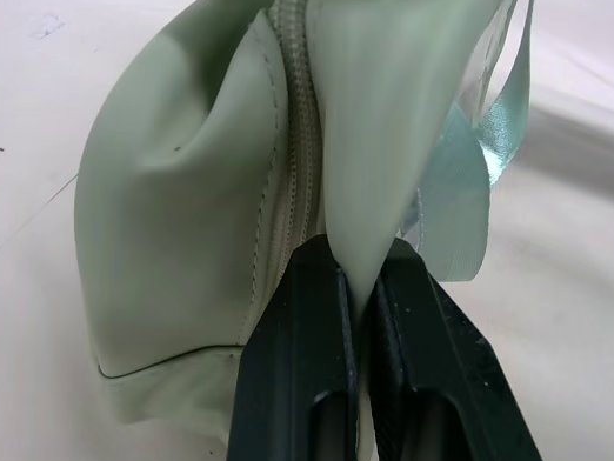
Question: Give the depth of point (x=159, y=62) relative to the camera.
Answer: 9.4 cm.

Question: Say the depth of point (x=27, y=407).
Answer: 18.1 cm.

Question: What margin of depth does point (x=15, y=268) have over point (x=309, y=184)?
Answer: 13.0 cm.

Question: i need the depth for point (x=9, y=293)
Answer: 21.4 cm.

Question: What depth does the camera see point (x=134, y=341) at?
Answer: 10.9 cm.

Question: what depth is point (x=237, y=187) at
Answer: 9.1 cm.

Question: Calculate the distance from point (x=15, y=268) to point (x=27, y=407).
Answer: 7.4 cm.

